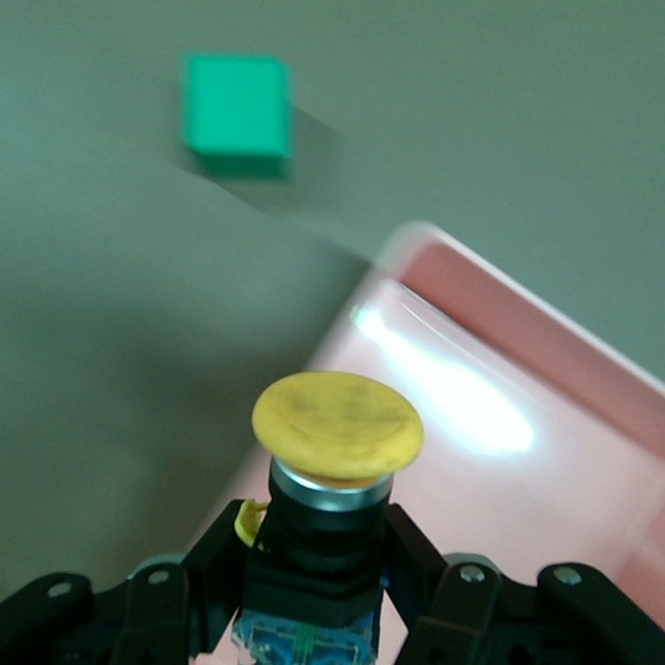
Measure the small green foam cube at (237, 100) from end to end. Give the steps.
True size: about 6.3 cm
Edges: (237, 56), (237, 176)
Size in the image = 176 - 56 = 120 px
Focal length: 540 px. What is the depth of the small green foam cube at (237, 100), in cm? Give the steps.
Distance = focal length * true size / size in the image = 540 * 6.3 / 120 = 28.4 cm
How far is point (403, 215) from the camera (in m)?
0.33
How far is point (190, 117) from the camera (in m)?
0.27
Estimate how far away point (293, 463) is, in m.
0.11
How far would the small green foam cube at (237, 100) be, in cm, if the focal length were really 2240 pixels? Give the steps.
Distance = focal length * true size / size in the image = 2240 * 6.3 / 120 = 117.6 cm
